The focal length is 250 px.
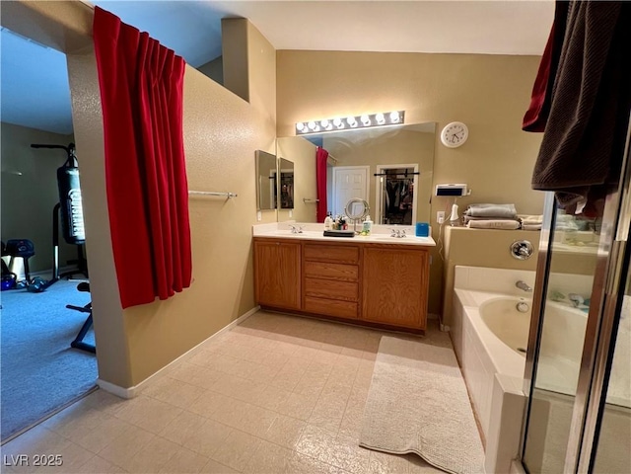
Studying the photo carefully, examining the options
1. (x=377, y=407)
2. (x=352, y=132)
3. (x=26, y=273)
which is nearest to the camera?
(x=377, y=407)

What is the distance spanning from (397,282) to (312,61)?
245 cm

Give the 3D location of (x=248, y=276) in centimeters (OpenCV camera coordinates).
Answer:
(-68, 41, 254)

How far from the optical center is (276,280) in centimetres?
254

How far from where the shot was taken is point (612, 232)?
0.62m

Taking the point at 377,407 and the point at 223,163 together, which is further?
the point at 223,163

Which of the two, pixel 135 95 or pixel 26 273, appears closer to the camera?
pixel 135 95

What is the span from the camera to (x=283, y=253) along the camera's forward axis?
97.5 inches

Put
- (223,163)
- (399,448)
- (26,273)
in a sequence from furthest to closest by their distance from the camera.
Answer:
(26,273) > (223,163) > (399,448)

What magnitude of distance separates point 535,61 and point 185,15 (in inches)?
120

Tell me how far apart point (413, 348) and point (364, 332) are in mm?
436

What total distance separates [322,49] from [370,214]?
1780 mm

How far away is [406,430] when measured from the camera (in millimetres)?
1270

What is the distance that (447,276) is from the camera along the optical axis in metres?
2.22

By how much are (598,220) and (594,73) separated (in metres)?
0.39

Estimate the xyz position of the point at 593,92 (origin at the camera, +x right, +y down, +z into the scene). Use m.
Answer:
(0.64, -0.33, 0.57)

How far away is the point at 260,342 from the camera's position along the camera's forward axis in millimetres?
2098

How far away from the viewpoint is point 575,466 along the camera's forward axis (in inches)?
28.8

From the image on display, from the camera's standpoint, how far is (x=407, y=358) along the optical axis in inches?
73.4

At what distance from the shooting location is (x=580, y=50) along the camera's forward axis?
24.3 inches

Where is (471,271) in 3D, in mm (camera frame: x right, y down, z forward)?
(1302, 283, 2082)

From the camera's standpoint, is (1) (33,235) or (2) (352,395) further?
(1) (33,235)

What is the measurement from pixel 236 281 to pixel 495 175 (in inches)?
101
